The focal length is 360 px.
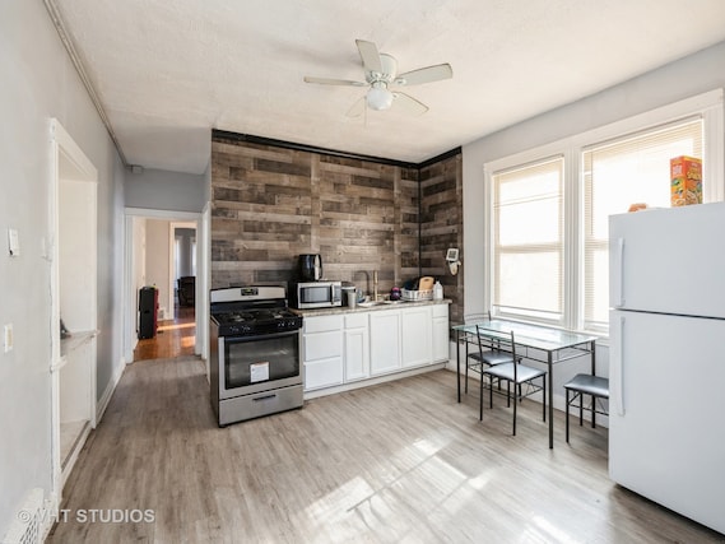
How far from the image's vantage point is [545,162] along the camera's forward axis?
11.2ft

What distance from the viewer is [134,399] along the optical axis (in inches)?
152

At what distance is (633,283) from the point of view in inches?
80.7

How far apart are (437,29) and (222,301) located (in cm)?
296

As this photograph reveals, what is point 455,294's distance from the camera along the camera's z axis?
14.6 ft

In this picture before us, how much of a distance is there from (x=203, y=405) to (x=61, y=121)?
2627mm

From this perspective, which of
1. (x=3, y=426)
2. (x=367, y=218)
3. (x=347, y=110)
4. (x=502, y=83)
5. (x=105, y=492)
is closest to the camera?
(x=3, y=426)

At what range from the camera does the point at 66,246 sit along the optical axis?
9.95 ft

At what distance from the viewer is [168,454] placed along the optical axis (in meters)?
2.71

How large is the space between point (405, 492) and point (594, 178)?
2.91 m

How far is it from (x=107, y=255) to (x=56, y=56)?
2137 mm

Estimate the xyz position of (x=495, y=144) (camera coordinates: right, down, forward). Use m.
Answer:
(1.48, -1.42, 3.92)

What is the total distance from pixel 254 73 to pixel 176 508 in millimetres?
2909

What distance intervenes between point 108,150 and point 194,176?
1.67 m

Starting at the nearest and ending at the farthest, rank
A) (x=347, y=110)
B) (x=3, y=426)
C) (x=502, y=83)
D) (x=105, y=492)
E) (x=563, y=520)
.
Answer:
(x=3, y=426), (x=563, y=520), (x=105, y=492), (x=502, y=83), (x=347, y=110)

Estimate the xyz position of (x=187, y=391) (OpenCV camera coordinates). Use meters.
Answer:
(-1.91, 1.32, 4.05)

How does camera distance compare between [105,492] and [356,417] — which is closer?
[105,492]

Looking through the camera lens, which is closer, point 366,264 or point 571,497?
point 571,497

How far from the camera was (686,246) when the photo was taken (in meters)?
1.82

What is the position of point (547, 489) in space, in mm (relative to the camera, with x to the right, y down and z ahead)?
(1132, 1330, 2132)

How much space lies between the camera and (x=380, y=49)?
238 centimetres

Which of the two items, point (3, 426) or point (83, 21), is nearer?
point (3, 426)

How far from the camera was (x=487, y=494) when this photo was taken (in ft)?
6.93
